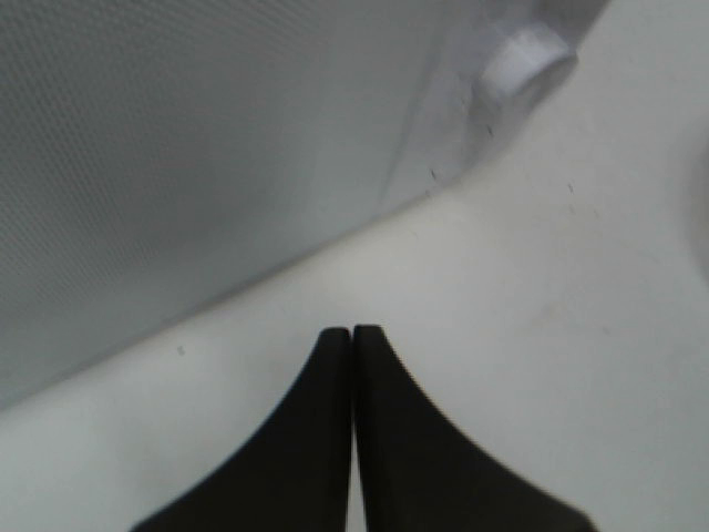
Is point (664, 303) out past 10 centimeters from the camera? (yes/no)
yes

Looking at this photo, is point (698, 441) farther from the camera than point (254, 515)? (yes/no)
yes

What is the depth value of point (610, 419) in cm? Tell me briefly.
Measured from the camera, point (610, 419) is 26.6 centimeters away.

Tell me the distance between the camera and point (165, 339). I need it in cm. Tell me briefly.
Point (165, 339) has a depth from the camera of 26.3 centimeters.

